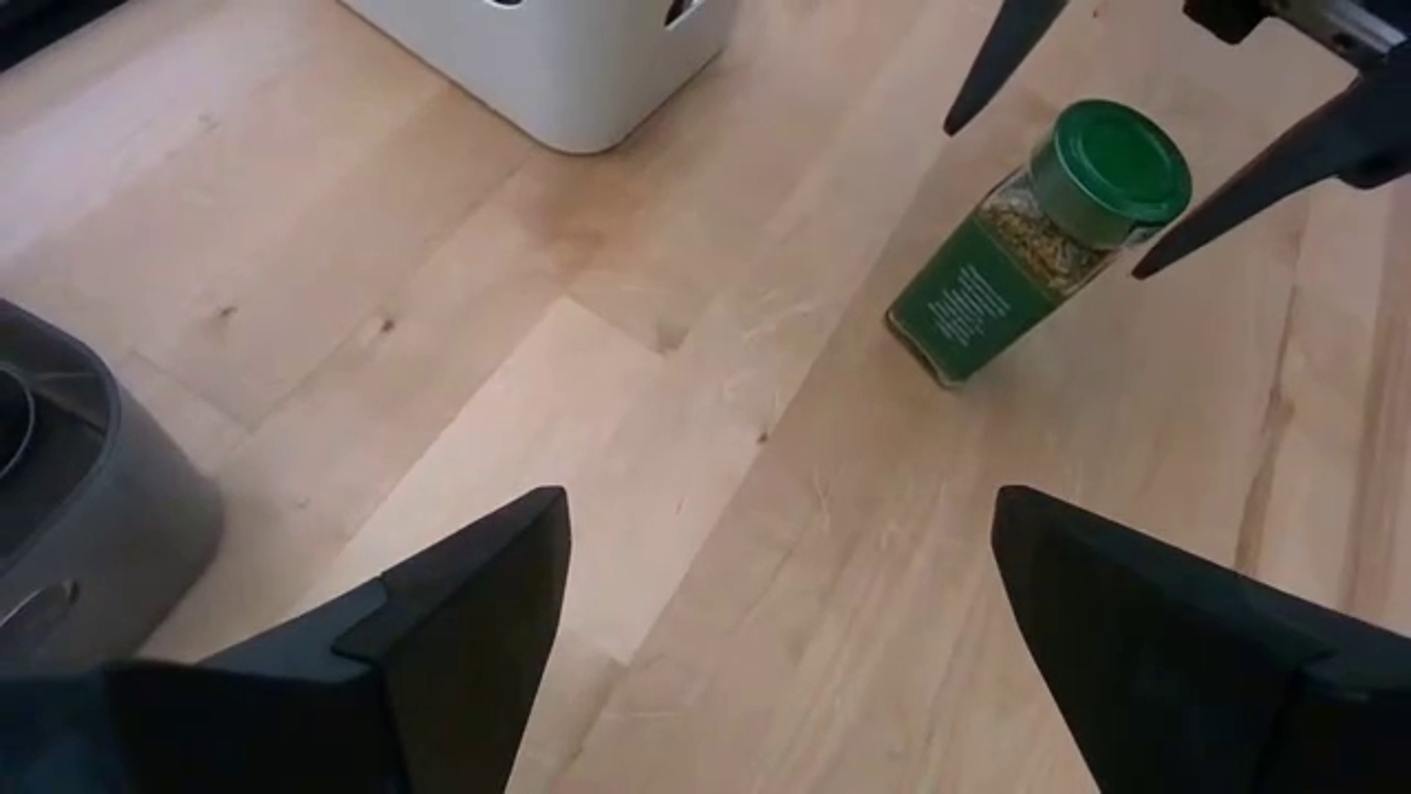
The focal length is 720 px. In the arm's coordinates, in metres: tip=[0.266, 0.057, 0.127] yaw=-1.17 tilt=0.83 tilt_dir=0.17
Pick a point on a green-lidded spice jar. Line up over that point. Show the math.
Green-lidded spice jar: pixel (1094, 195)
Where the gripper would land: (642, 645)
Error right in the image ≈ 0.103 m
Error up in the image ≈ 0.108 m
Image right, in the arm's axes = (cos(yaw), sin(yaw)) = (cos(-1.17), sin(-1.17)) = (0.390, -0.921)
Image up, in the arm's axes = (-sin(yaw), cos(yaw)) = (0.921, 0.390)
Move = error right · image right + error up · image up = 0.103 · (0.390, -0.921) + 0.108 · (0.921, 0.390) = (0.140, -0.053) m
Target = tip + move = (0.266, 0.057) + (0.140, -0.053) = (0.406, 0.004) m
Distance to move = √(0.140² + (-0.053)²) = 0.150 m
Lined up before moving (within 0.02 m)? 0.150 ≥ 0.02, so no
